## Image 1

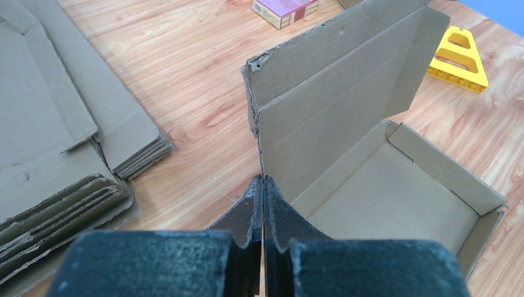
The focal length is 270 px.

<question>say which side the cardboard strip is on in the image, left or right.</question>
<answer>Right.</answer>
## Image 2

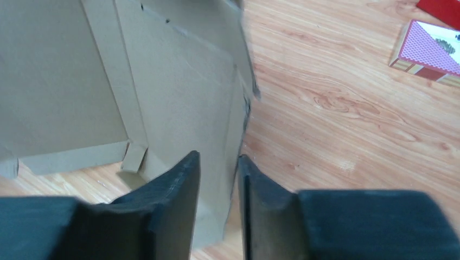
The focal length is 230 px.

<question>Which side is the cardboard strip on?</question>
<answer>Left.</answer>
